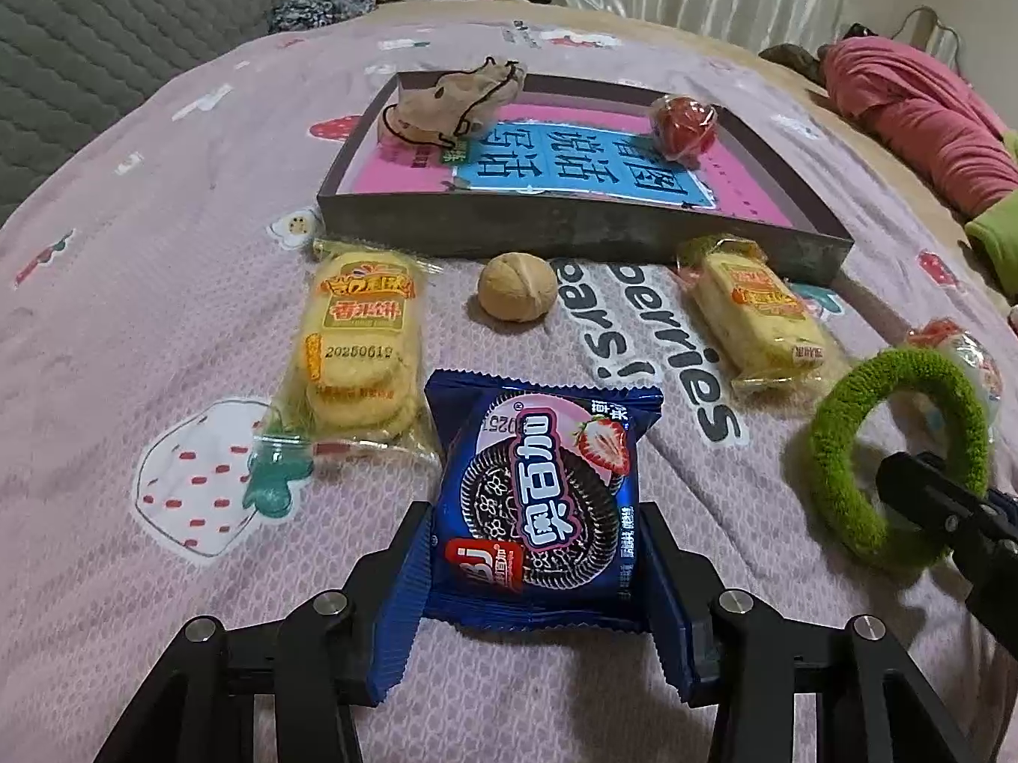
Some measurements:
Someone behind the camera is looking at the red ball. Which way should they turn their head to see the beige pouch, right or left?
left
Would the beige pouch need a longer hook than the blue cookie packet near x=538, y=480 to pull it in to the camera?
yes
Using clock directions with 12 straight ahead, is the red ball nearer 3 o'clock or 9 o'clock for someone in front of the camera facing it?
9 o'clock
Does the blue cookie packet near x=538, y=480 fail to be nearer the lens than the red ball?
no
With one ping from a sonar on the camera, would it pick up the echo off the red ball before the one off the walnut?
no
